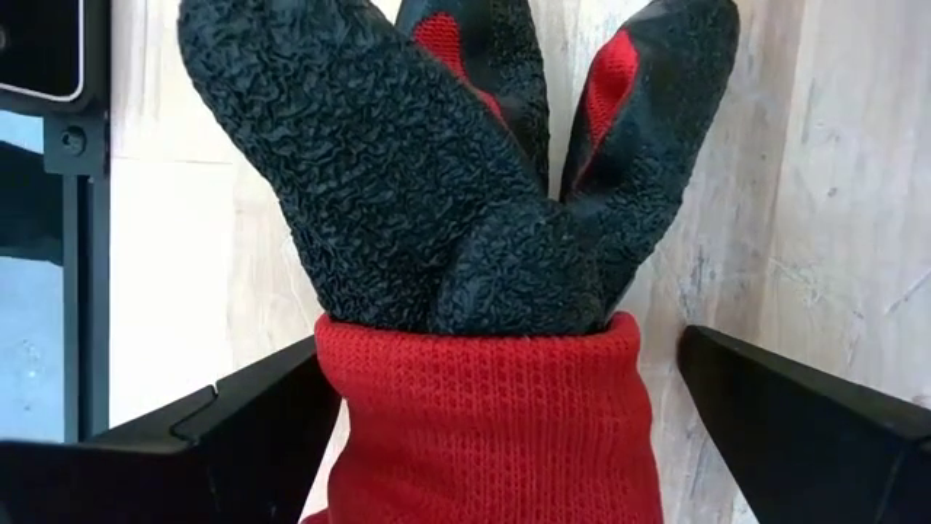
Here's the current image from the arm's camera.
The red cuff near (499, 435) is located 45 mm from the end effector's fingertips.
